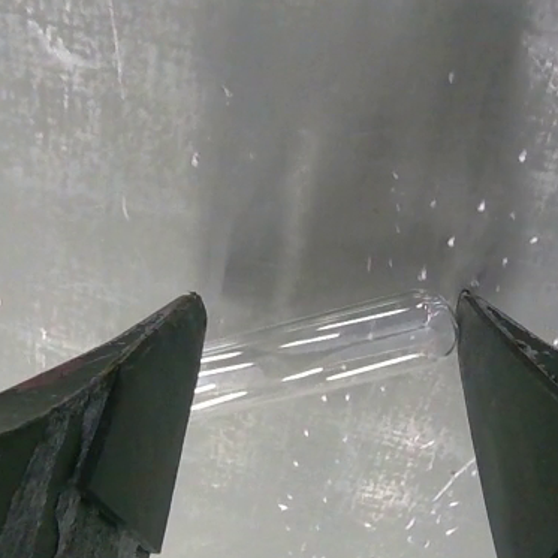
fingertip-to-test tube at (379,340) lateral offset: right by 1.3 cm
